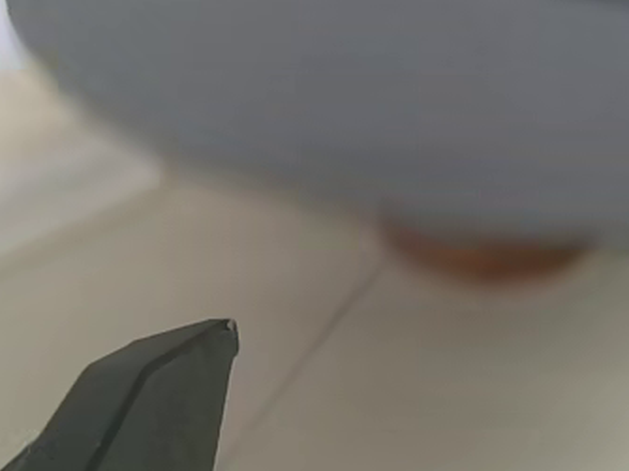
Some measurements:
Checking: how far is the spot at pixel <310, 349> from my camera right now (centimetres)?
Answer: 32.6
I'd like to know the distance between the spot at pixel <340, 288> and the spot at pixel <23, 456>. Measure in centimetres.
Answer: 28.5
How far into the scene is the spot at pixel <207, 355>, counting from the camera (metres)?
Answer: 0.092
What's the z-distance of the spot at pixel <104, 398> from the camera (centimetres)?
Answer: 7.4
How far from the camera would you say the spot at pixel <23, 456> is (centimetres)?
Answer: 6.9
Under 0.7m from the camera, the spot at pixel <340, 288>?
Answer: yep
